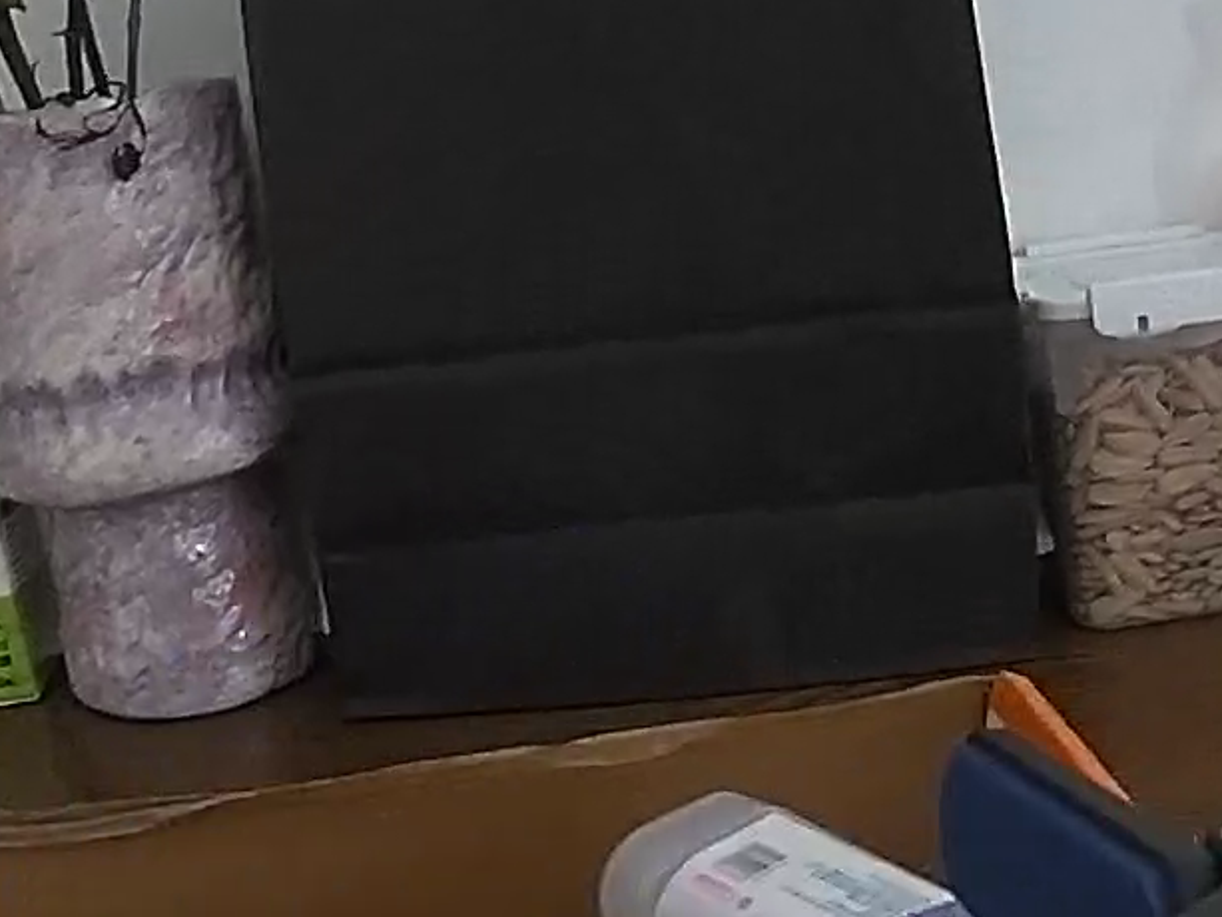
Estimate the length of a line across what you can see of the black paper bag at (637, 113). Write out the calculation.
True span ≈ 24.7 cm
Opposite edges: (261, 162), (980, 69)
Apparent span = √((980 − 261)² + (162 − 69)²) = 725 px
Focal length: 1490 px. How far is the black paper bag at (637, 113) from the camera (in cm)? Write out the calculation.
Depth = focal length × true span ÷ apparent span = 1490 × 24.7 ÷ 725 = 50.8 cm
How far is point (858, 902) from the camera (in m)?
0.244
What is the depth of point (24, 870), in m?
0.337
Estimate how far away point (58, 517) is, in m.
0.567
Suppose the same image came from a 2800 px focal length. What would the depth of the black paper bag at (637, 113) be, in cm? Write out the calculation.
Depth = focal length × true span ÷ apparent span = 2800 × 24.7 ÷ 725 = 95.4 cm
